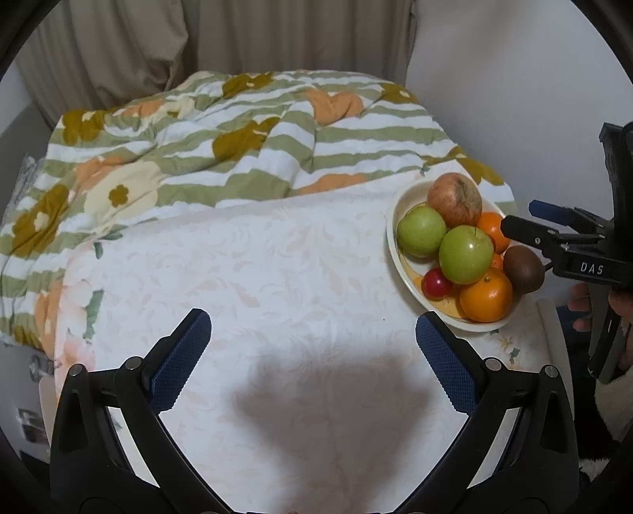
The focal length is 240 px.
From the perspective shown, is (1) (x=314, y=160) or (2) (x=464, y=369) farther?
(1) (x=314, y=160)

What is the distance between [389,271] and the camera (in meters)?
0.25

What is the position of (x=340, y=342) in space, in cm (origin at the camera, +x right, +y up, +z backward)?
(2.3, -9.2, -21.0)

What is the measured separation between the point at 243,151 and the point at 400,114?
1.845 feet

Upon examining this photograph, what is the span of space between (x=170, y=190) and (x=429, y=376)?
648 mm

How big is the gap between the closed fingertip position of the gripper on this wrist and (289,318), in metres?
0.10

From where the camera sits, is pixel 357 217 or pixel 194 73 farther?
pixel 194 73

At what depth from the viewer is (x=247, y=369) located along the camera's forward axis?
192mm

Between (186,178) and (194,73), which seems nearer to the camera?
(186,178)

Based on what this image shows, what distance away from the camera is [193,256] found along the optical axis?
0.25 meters

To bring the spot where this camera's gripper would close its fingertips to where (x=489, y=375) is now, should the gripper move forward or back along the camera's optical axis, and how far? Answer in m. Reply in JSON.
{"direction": "back", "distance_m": 0.074}

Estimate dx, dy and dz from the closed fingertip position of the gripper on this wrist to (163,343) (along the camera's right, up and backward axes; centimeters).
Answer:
(-5.7, -0.4, 5.7)

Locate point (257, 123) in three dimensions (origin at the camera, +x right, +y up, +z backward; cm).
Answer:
(-17.3, 35.6, -65.8)

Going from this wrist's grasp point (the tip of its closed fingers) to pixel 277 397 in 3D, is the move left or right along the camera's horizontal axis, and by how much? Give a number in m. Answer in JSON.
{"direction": "left", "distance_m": 0.033}

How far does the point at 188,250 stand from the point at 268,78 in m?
0.95

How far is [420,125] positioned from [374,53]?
28.71 inches

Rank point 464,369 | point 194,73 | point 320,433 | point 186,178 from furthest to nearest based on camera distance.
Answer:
1. point 194,73
2. point 186,178
3. point 320,433
4. point 464,369

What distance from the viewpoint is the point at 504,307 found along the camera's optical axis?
0.18m

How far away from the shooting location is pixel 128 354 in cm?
18.2

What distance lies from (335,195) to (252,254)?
0.13m

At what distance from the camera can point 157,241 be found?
0.838 ft

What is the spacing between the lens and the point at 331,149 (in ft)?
2.14

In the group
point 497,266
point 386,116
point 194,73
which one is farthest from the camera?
point 194,73

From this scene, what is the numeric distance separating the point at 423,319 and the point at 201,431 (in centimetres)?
21.4

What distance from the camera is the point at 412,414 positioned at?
0.17 m

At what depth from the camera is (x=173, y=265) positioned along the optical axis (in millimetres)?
241

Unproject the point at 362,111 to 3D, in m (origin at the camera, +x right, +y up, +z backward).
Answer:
(0.168, 0.458, -0.753)
